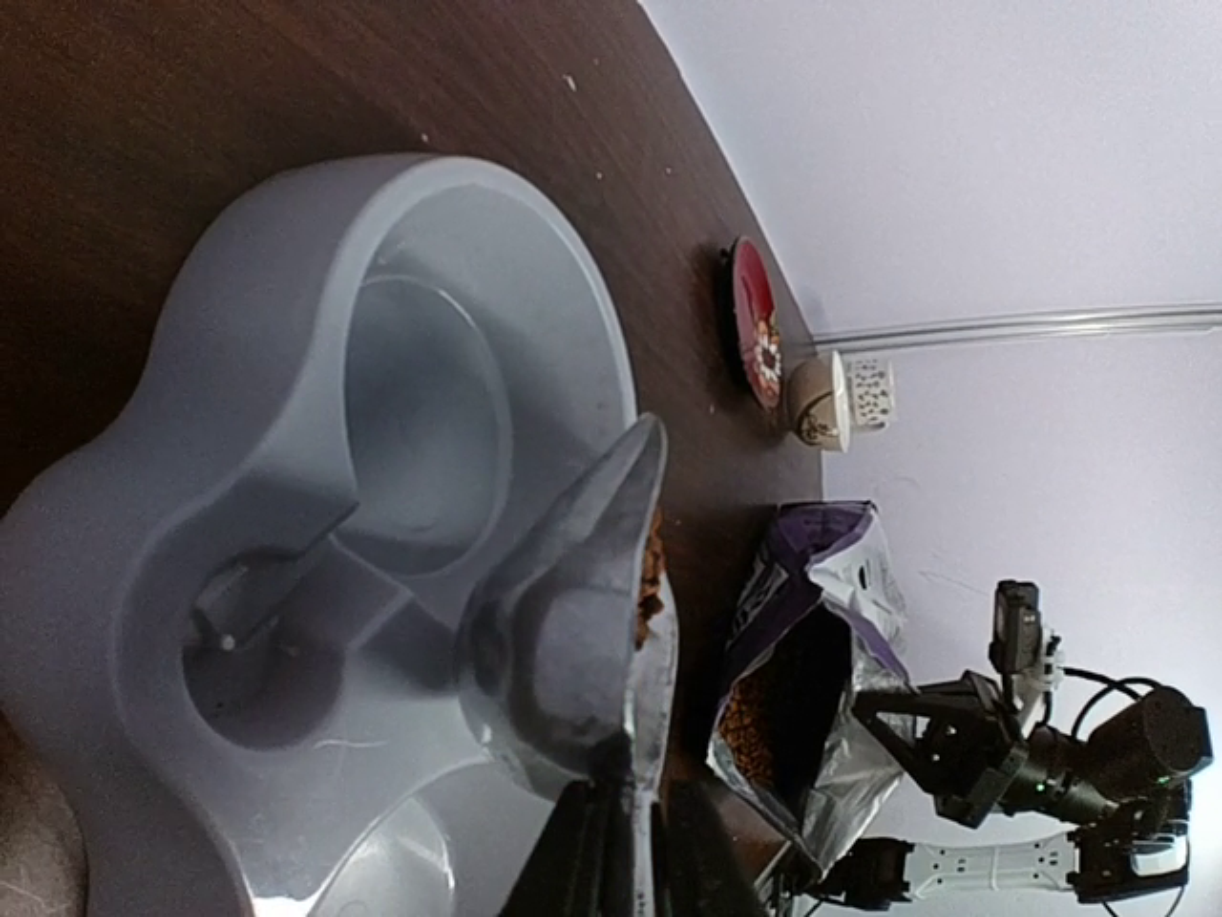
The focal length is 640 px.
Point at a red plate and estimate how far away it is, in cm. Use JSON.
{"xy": [766, 352], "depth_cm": 60.5}
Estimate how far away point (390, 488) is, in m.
0.174
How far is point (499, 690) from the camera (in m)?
0.099
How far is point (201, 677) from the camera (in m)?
0.094
